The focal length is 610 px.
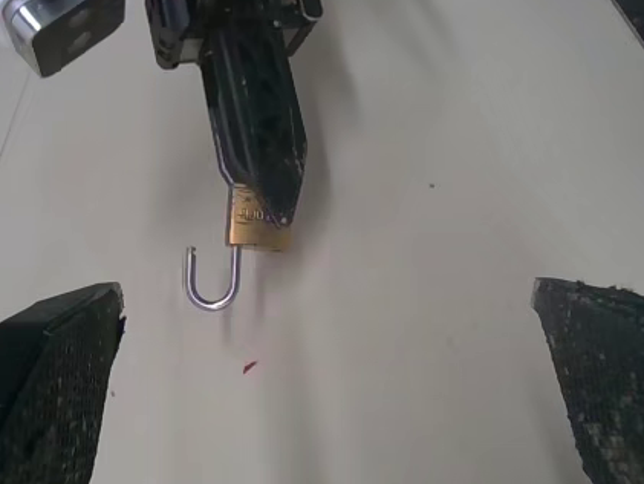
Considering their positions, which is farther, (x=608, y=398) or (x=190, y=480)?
(x=190, y=480)

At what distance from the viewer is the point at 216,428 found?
8.54 inches

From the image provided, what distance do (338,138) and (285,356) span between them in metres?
0.101

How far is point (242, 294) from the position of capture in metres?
0.244

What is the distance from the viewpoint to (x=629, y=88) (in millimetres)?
218

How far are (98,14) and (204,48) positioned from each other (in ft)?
0.127

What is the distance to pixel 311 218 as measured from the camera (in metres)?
0.249

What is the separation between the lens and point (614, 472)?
0.083m

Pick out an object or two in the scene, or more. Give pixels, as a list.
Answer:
- silver shackle (210, 281)

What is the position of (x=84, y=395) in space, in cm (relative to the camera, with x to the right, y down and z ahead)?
(-3.3, 2.1, 8.2)

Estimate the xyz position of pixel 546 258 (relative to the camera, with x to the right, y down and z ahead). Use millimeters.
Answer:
(70, 5, 193)

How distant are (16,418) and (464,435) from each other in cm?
14.0

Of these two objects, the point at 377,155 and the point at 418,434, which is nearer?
the point at 418,434

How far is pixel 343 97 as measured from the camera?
0.282 meters

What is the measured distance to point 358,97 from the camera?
27.8 centimetres

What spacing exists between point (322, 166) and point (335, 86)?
1.93 inches

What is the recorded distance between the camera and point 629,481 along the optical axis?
7.9 centimetres

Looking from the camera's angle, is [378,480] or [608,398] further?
[378,480]
